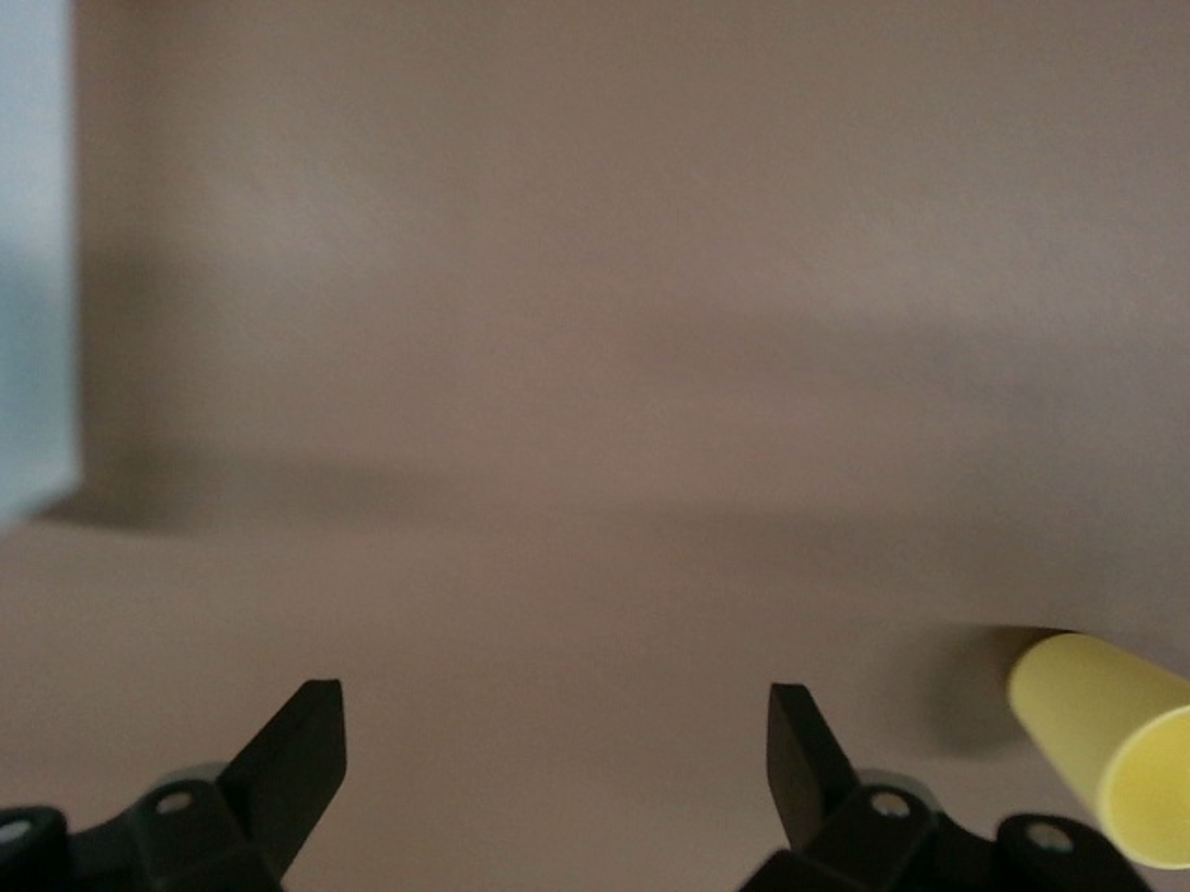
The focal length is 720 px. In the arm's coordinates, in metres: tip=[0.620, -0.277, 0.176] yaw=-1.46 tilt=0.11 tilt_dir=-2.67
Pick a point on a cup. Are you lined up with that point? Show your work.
Cup: pixel (1103, 768)
Going straight down, the gripper lands at: (564, 517)
Error right in the image ≈ 0.218 m
Error up in the image ≈ -0.093 m
Image right, in the arm's axes = (cos(yaw), sin(yaw)) = (cos(-1.46), sin(-1.46)) = (0.111, -0.994)
Image up, in the arm's axes = (-sin(yaw), cos(yaw)) = (0.994, 0.111)
Move = error right · image right + error up · image up = 0.218 · (0.111, -0.994) + (-0.093) · (0.994, 0.111) = (-0.068, -0.227) m
Target = tip + move = (0.620, -0.277) + (-0.068, -0.227) = (0.552, -0.504) m
Distance to move = √((-0.068)² + (-0.227)²) = 0.237 m
Lined up (within 0.02 m)? 0.237 ≥ 0.02, so no
